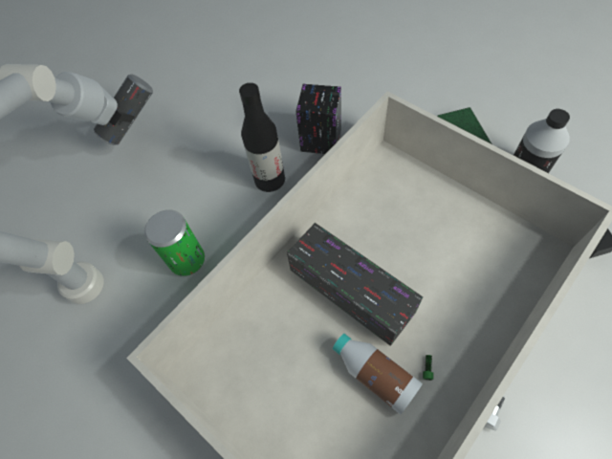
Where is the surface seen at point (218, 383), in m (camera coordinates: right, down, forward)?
(-0.134, 0.237, 0.700)

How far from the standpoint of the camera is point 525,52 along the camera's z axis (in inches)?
39.26

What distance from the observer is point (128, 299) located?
78.0 cm

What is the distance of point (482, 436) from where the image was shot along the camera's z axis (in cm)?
64.6

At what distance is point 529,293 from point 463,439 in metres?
0.293

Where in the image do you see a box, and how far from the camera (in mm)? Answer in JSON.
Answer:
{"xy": [318, 118], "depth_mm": 813}

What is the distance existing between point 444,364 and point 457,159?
1.140 ft

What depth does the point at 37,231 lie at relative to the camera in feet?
2.820

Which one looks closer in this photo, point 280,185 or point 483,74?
point 280,185

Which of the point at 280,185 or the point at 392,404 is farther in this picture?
the point at 280,185

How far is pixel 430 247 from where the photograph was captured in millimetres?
788

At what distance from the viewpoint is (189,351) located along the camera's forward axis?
72.7 cm

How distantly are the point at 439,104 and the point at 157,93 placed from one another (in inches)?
24.04

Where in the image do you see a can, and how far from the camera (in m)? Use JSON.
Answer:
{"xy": [128, 105], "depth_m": 0.851}

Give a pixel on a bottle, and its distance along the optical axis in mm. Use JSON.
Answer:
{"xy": [260, 142], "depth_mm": 743}

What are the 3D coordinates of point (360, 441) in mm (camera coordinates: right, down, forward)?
(76, 300, 650)

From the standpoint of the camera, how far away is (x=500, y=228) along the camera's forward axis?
2.613 ft

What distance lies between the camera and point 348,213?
83.0cm

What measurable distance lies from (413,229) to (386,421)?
0.319 m

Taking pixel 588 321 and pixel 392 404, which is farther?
pixel 588 321
